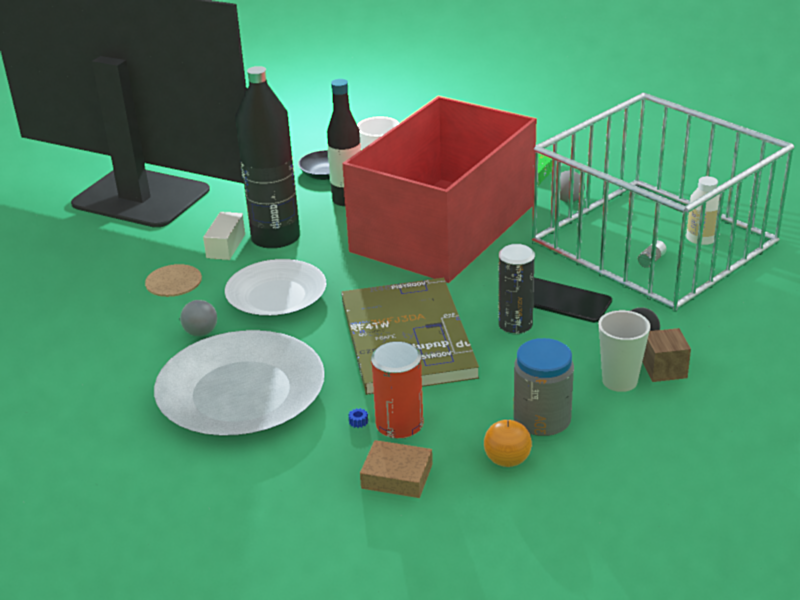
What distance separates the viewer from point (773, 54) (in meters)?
2.660

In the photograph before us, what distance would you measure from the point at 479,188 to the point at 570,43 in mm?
965

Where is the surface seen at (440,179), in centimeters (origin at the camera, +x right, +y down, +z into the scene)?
(7.6, -22.6, 222.5)

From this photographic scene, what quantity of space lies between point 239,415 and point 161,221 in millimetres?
583

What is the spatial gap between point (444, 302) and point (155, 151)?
0.644 metres

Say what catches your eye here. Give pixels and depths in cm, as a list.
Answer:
- cup [622,348]: 163.1 cm

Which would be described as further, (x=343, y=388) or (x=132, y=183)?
(x=132, y=183)

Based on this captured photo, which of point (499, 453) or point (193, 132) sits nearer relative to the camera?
point (499, 453)

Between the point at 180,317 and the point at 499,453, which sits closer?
the point at 499,453

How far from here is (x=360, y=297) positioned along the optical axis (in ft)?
6.146

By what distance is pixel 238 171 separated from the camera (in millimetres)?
2071

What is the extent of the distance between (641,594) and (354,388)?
531 mm

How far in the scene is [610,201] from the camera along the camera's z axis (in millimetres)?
2138

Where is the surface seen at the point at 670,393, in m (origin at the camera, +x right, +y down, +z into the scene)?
(0.383, 0.132, 1.676)

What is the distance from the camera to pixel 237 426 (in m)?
1.639

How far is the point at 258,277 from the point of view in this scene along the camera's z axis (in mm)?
1955

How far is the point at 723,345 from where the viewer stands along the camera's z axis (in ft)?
5.791

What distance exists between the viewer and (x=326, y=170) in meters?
2.273
